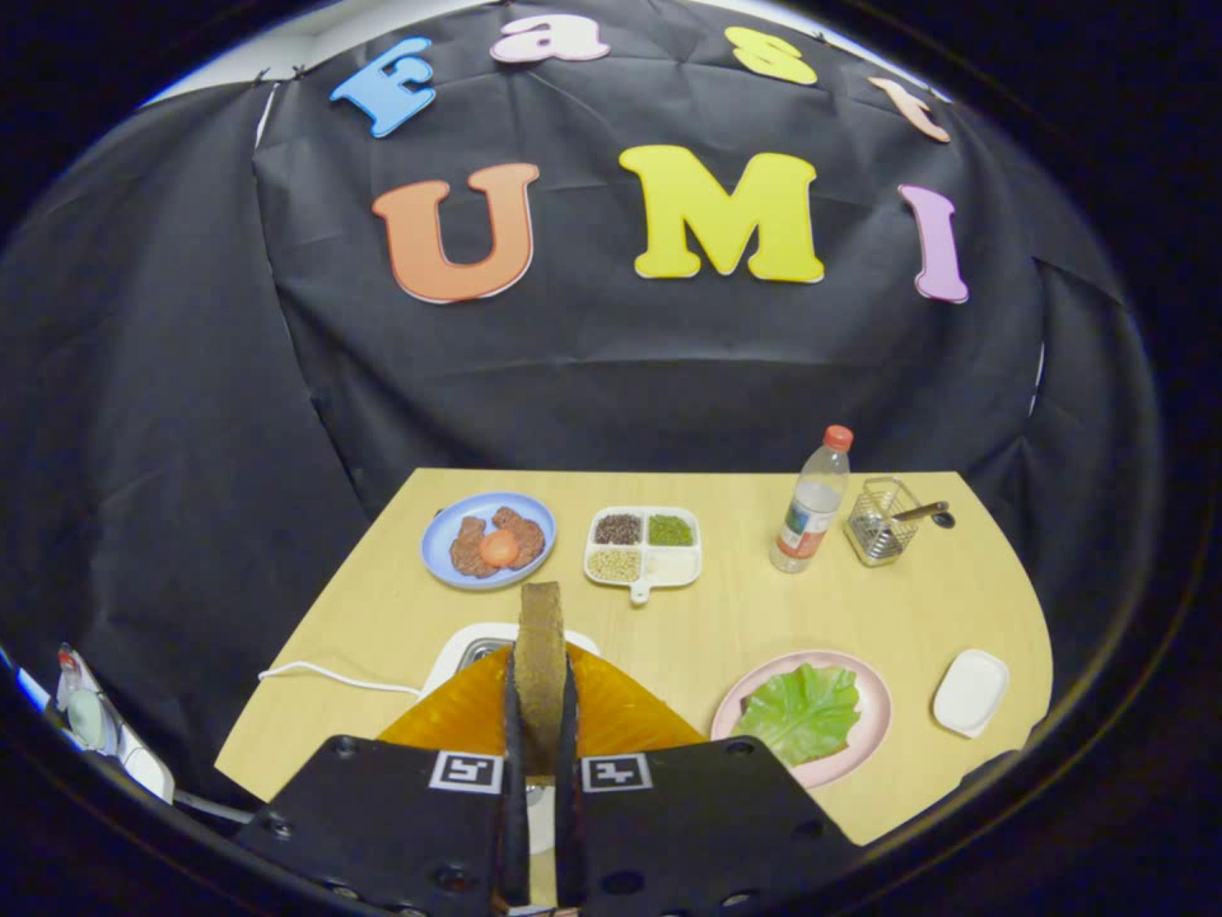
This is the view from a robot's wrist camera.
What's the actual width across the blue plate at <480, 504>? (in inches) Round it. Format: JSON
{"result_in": 8}
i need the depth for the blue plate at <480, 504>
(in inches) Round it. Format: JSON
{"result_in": 26}
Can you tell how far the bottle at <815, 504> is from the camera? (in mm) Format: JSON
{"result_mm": 413}
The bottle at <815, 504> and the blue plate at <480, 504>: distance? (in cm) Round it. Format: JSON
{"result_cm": 49}
